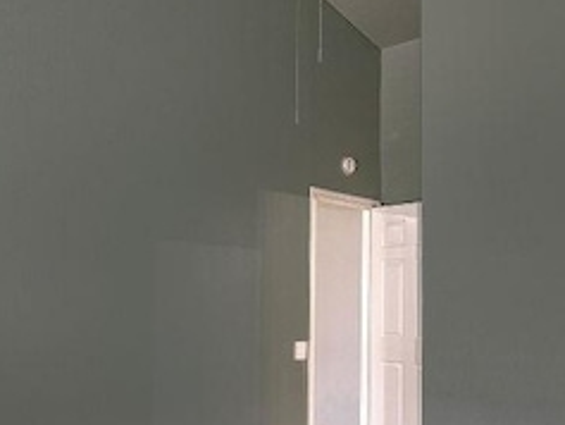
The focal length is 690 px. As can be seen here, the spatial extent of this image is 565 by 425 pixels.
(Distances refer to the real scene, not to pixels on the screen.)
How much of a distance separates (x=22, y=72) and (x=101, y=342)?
5.01 feet

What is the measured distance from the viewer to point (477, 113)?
4.36 meters

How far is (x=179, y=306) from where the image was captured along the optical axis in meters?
4.27

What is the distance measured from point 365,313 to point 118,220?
2471 millimetres

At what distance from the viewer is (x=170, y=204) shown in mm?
4297

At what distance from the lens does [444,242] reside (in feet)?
14.4

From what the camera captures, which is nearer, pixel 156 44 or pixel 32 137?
pixel 32 137

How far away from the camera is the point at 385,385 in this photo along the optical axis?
5.61m

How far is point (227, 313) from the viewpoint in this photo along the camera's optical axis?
14.9 feet

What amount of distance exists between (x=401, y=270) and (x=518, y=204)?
5.11ft

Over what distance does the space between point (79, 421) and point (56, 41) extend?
210 centimetres

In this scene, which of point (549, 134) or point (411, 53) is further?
point (411, 53)

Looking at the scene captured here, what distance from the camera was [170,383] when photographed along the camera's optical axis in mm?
4159

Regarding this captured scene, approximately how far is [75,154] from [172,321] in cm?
116

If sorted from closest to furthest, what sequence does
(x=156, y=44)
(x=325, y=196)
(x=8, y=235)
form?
1. (x=8, y=235)
2. (x=156, y=44)
3. (x=325, y=196)

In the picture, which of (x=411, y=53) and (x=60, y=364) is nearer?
(x=60, y=364)

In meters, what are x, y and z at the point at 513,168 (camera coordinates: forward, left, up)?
(4.19, -1.31, 0.23)

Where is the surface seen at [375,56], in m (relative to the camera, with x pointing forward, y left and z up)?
(6.00, -0.74, 1.25)

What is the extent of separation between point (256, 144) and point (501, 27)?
1.67 metres

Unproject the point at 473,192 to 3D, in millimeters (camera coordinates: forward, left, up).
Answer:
(4325, -1124, 100)

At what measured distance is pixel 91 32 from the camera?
4.03 metres

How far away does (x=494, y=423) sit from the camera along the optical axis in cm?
403

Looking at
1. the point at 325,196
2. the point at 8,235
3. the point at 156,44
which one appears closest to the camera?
the point at 8,235
